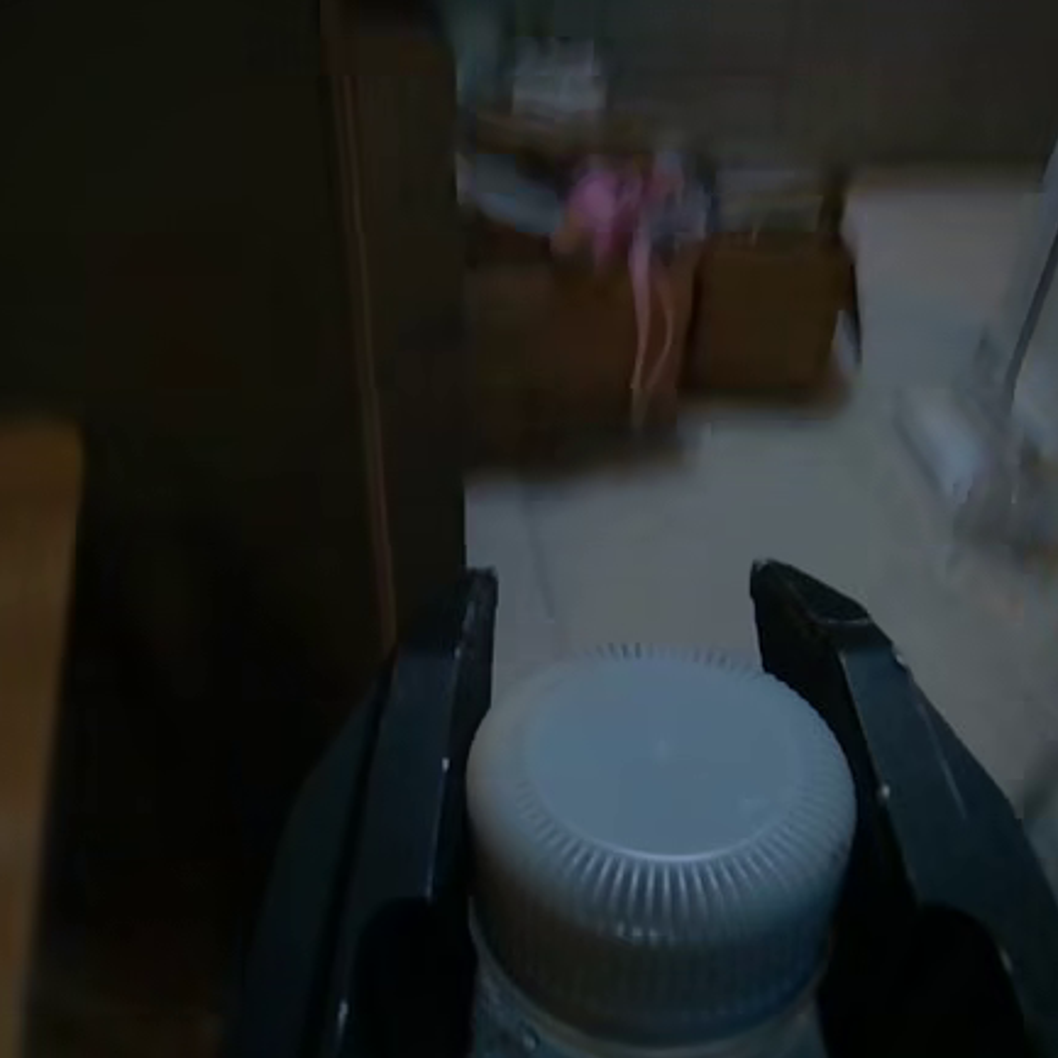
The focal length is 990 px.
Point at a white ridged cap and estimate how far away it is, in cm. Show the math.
Position in the image: (660, 797)
Opposite edges: (660, 651), (660, 1042)
Size in pixels = 1042 - 651 = 391 px
Actual size: about 2.8 cm
Distance from the camera = focal length * actual size / size in pixels = 990 * 2.8 / 391 = 7.1 cm
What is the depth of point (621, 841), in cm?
6.6
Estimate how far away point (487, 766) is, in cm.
7.4
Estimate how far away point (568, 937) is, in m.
0.064
